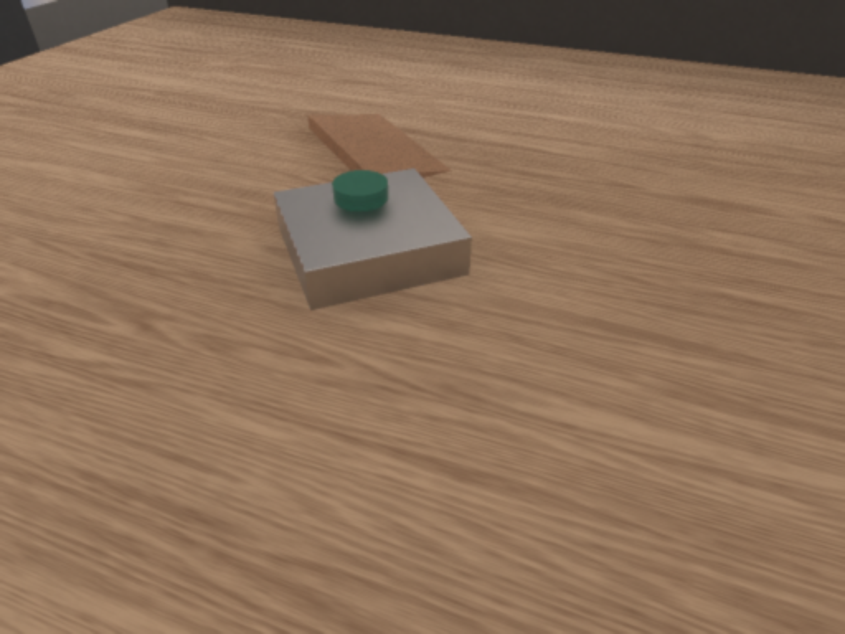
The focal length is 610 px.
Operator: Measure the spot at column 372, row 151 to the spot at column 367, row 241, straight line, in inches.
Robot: 7.0 inches
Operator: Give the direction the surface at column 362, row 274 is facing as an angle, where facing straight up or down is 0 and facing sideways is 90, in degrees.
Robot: 90°
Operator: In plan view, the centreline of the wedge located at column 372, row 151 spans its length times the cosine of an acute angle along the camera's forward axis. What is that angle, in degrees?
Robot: 28°
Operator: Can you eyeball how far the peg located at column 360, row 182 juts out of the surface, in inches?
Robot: 0.5 inches
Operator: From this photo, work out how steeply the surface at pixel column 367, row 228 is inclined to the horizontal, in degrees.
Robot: 0°
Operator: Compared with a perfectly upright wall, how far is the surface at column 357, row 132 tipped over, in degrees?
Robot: 80°
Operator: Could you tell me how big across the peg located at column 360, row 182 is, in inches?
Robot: 1.5 inches
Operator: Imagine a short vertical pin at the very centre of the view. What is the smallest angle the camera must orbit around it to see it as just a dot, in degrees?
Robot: 51°
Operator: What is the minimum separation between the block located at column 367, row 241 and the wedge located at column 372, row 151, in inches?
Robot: 1.3 inches
